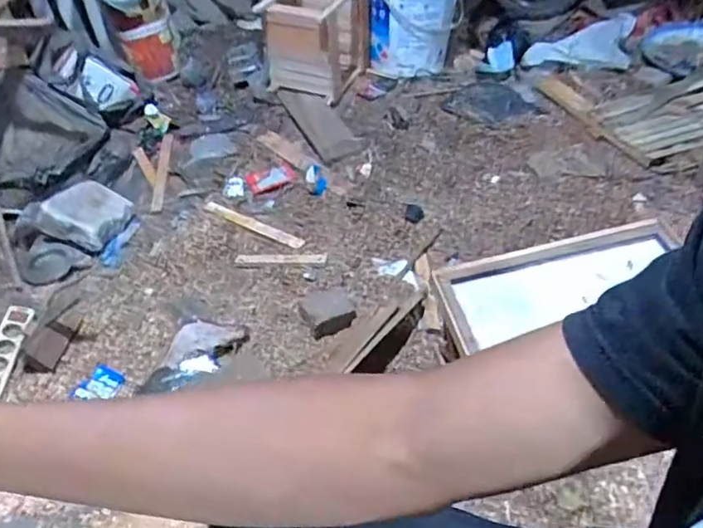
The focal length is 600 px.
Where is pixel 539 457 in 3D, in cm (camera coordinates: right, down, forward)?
(9.0, 9.2, 28.8)

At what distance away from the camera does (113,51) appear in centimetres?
210.3

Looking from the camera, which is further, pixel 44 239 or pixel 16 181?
pixel 16 181

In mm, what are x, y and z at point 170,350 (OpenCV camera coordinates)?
(-377, 180, 1231)

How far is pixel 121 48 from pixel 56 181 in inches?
24.99

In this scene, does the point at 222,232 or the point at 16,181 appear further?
the point at 16,181

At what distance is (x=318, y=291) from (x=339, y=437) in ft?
3.31

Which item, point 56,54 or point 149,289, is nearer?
point 149,289

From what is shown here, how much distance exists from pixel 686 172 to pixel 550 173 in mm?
305

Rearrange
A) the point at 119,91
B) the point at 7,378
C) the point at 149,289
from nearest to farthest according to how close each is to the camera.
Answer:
1. the point at 7,378
2. the point at 149,289
3. the point at 119,91

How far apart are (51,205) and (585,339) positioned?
1.49 meters

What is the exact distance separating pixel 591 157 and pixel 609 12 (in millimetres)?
714

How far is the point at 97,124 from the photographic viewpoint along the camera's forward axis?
5.988ft

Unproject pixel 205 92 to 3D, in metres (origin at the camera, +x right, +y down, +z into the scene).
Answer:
(-0.514, -0.601, 2.080)

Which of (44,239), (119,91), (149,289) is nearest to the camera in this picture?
(149,289)

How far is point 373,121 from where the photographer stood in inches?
71.44

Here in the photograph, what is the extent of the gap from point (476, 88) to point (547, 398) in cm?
175.3

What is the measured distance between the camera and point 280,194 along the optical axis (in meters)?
1.63

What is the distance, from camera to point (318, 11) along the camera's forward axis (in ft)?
5.90

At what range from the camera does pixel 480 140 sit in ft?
5.55

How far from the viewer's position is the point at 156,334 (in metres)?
1.26

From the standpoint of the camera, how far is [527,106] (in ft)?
5.94

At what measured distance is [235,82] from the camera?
6.854 feet
